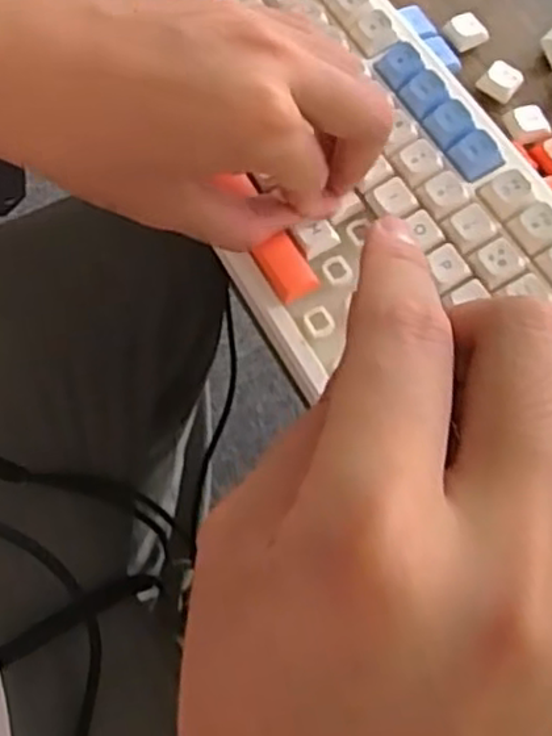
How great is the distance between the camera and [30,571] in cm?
46.9

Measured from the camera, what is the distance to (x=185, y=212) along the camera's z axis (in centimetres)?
30.7

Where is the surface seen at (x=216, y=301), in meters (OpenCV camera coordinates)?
(-0.048, -0.053, 0.627)

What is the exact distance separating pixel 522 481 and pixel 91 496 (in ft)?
1.31

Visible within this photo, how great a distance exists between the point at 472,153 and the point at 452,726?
0.27 m

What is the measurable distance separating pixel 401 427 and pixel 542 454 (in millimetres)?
27

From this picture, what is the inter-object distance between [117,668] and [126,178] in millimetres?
293

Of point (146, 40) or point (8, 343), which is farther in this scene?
point (8, 343)

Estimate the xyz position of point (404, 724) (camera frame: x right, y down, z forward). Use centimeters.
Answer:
(2.2, 6.2, 16.0)

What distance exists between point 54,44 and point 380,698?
8.36 inches

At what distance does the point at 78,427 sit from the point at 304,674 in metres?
0.41

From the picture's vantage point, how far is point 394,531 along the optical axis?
15.0 centimetres

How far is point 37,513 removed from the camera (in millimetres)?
483

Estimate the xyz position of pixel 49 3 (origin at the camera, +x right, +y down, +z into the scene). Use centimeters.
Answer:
(-7.8, -12.5, 26.3)

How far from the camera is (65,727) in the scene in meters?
0.49

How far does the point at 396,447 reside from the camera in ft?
0.52

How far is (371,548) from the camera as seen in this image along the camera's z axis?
0.15 m

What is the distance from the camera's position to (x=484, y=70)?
420mm

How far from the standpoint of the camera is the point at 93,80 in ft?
0.84
